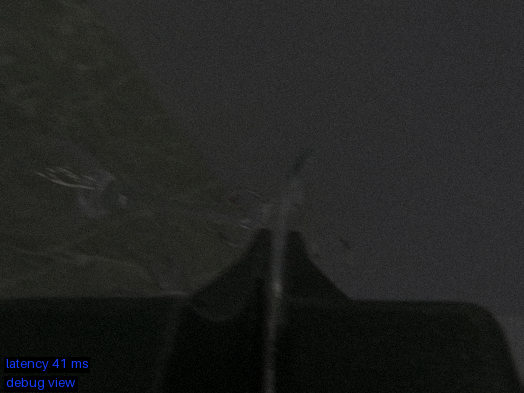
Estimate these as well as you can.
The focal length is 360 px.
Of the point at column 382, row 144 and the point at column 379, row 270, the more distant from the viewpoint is the point at column 379, row 270.
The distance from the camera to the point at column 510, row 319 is 0.51 meters.
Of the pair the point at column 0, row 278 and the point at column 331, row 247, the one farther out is the point at column 331, row 247.
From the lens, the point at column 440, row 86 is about 0.41 meters away.
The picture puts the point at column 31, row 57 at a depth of 0.53 meters.
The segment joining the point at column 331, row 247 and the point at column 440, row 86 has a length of 0.34 meters.
